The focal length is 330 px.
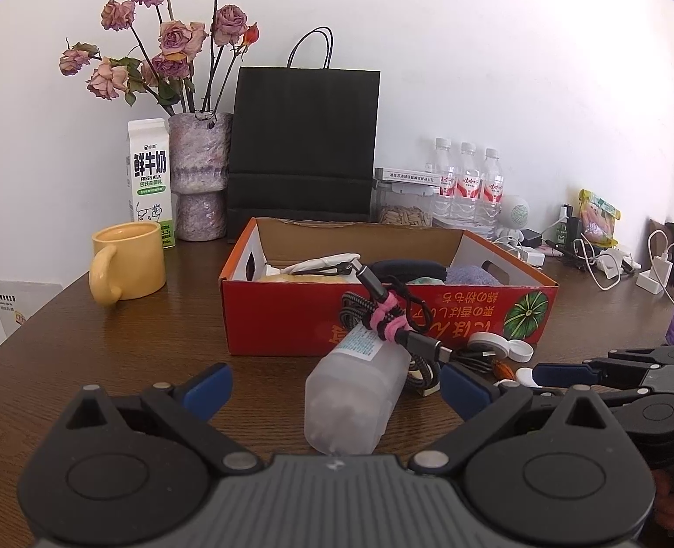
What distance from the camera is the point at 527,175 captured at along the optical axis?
0.694m

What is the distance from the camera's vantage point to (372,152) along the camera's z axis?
0.541 metres

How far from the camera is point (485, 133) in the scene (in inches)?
25.71

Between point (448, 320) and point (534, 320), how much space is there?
0.112m

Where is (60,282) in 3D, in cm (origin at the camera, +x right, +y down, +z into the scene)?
(-78.4, 1.7, 68.0)

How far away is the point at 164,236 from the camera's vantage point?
0.526 meters

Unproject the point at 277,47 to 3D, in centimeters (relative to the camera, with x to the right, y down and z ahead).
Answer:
(-12.3, -47.3, 55.3)

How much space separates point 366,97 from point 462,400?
1.744 ft

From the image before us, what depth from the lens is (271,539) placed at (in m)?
0.036

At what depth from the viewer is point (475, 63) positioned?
589 mm

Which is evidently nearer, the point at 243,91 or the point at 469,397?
the point at 469,397

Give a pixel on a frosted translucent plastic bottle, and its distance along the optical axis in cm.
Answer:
(356,394), 15.5 cm

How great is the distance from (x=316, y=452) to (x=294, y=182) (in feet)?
1.541

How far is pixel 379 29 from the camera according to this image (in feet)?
1.818

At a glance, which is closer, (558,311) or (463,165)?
(558,311)

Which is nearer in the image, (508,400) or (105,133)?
(508,400)

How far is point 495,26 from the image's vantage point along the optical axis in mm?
551

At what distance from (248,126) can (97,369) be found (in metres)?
0.456

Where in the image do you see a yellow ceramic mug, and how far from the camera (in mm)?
[129,265], 328 mm
